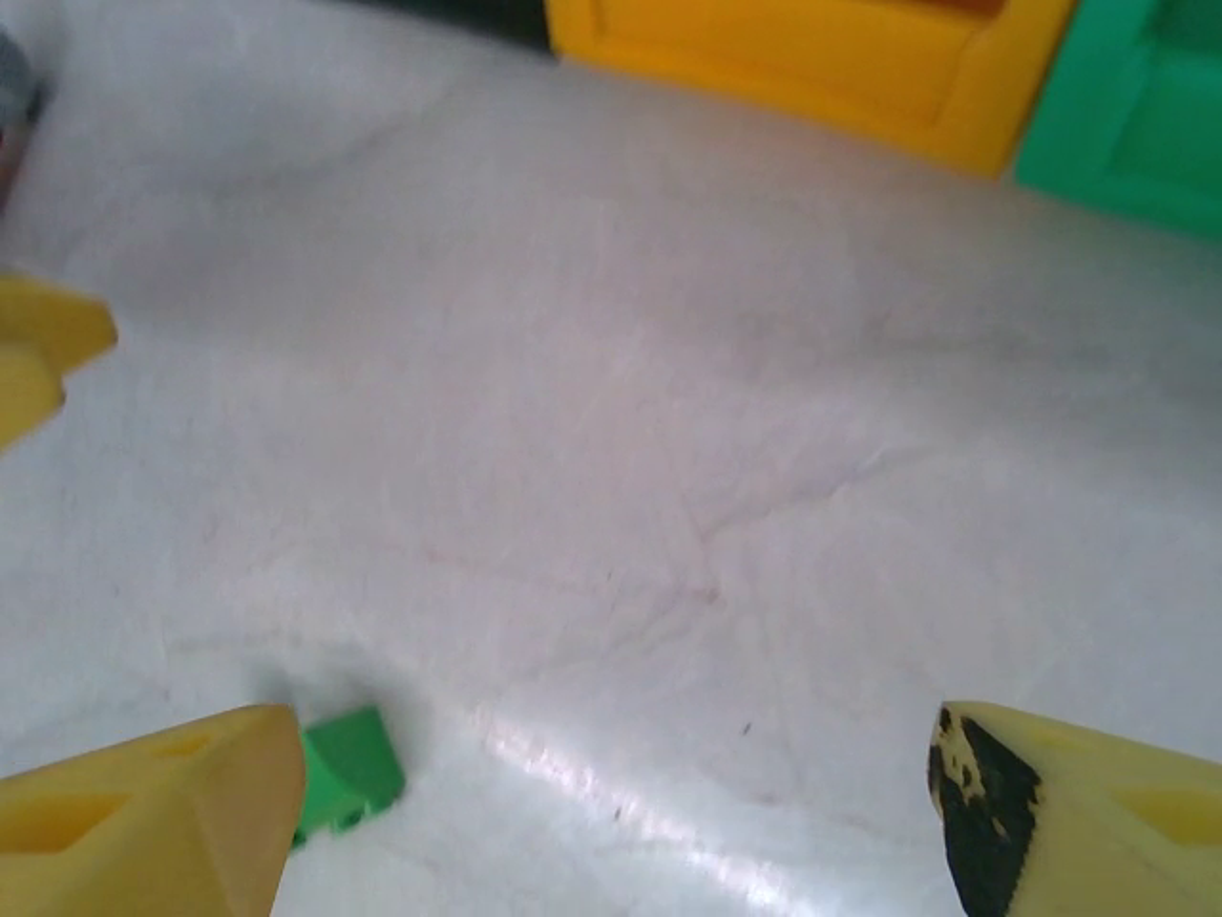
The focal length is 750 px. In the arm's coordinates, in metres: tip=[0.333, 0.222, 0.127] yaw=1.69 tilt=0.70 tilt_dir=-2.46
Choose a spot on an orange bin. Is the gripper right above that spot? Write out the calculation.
Orange bin: pixel (936, 77)
Spot straight below the gripper: (791, 639)
Offset right in the image ≈ 0.042 m
Offset up in the image ≈ 0.118 m
Image right, in the arm's axes = (cos(yaw), sin(yaw)) = (cos(1.69), sin(1.69)) = (-0.119, 0.993)
Image up, in the arm's axes = (-sin(yaw), cos(yaw)) = (-0.993, -0.119)
Move = offset right * image right + offset up * image up = 0.042 * (-0.119, 0.993) + 0.118 * (-0.993, -0.119) = (-0.122, 0.028) m
Goal = tip + move = (0.333, 0.222) + (-0.122, 0.028) = (0.211, 0.250) m
Length of the move = sqrt((-0.122)^2 + 0.028^2) = 0.125 m
Lined up (within 0.02 m)? 0.125 >= 0.02, so no
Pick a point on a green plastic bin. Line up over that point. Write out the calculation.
Green plastic bin: pixel (1127, 128)
Spot straight below the gripper: (791, 639)
Offset right in the image ≈ 0.073 m
Offset up in the image ≈ 0.098 m
Image right, in the arm's axes = (cos(yaw), sin(yaw)) = (cos(1.69), sin(1.69)) = (-0.119, 0.993)
Image up, in the arm's axes = (-sin(yaw), cos(yaw)) = (-0.993, -0.119)
Move = offset right * image right + offset up * image up = 0.073 * (-0.119, 0.993) + 0.098 * (-0.993, -0.119) = (-0.106, 0.061) m
Goal = tip + move = (0.333, 0.222) + (-0.106, 0.061) = (0.227, 0.283) m
Length of the move = sqrt((-0.106)^2 + 0.061^2) = 0.122 m
Lined up to begin with (within 0.02 m)? 0.122 >= 0.02, so no
